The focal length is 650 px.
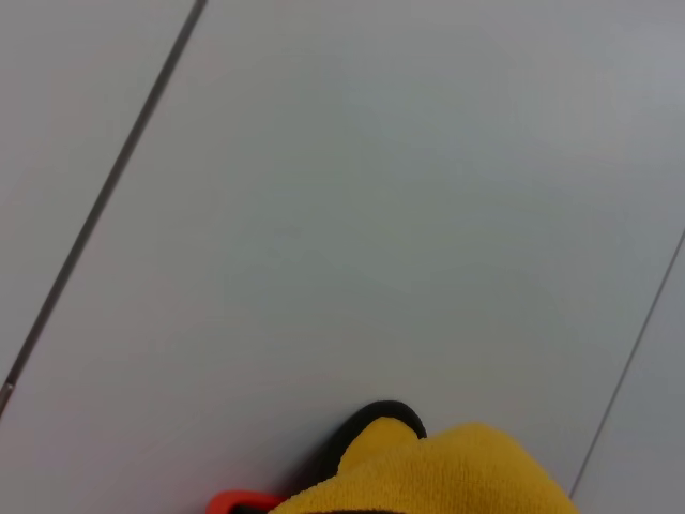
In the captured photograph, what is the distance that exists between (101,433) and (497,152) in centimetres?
23.8

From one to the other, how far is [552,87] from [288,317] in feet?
0.639

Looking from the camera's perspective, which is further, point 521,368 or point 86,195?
point 521,368

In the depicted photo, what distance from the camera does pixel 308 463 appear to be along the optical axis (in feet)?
1.086

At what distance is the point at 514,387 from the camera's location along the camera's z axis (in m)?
0.399

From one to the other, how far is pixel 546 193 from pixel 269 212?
175 mm

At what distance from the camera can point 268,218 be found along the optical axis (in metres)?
0.292

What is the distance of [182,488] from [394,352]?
0.124m

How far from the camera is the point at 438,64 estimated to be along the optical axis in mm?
318

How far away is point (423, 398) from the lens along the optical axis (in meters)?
0.363

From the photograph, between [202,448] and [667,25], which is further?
[667,25]

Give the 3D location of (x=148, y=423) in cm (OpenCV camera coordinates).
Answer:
(-8.0, 7.1, 28.3)

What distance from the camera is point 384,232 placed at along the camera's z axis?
0.326m

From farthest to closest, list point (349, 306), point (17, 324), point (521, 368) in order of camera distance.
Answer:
point (521, 368), point (349, 306), point (17, 324)

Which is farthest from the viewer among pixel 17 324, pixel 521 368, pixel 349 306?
pixel 521 368

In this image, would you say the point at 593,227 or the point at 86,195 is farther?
the point at 593,227

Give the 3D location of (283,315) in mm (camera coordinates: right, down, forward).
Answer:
(-25, 26, 305)

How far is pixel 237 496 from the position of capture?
0.966 ft

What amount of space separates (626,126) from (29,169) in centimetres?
33.5

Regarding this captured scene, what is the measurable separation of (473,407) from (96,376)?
217 mm

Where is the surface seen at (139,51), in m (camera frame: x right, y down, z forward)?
(-0.075, -0.079, 0.251)

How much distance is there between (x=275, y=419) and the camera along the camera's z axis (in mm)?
316

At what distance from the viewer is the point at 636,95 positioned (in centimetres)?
40.1
